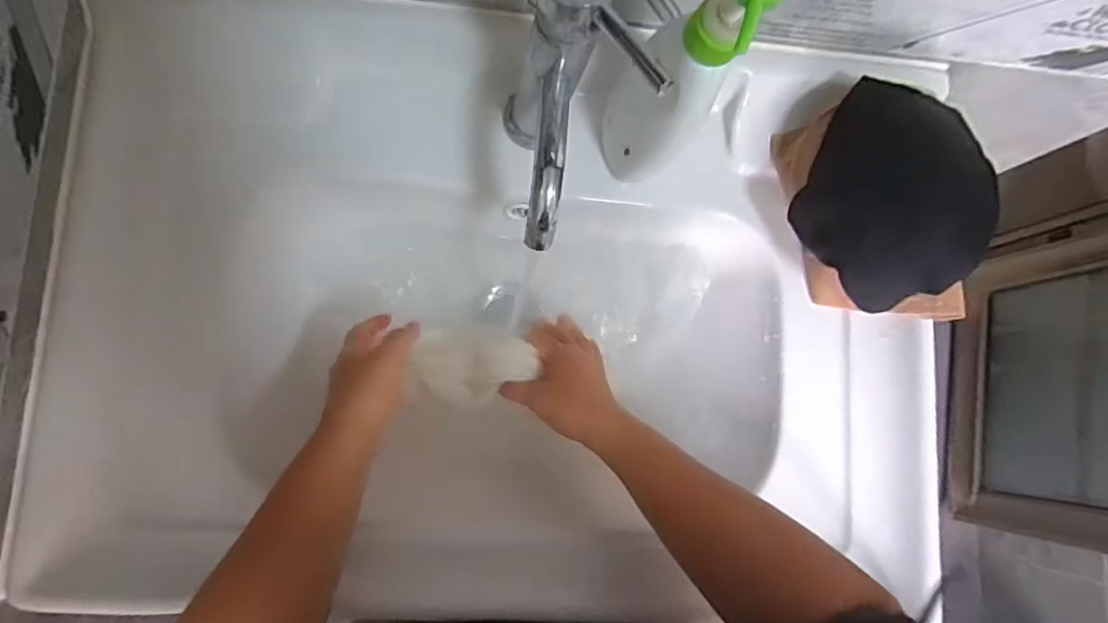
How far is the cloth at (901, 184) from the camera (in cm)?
45.3
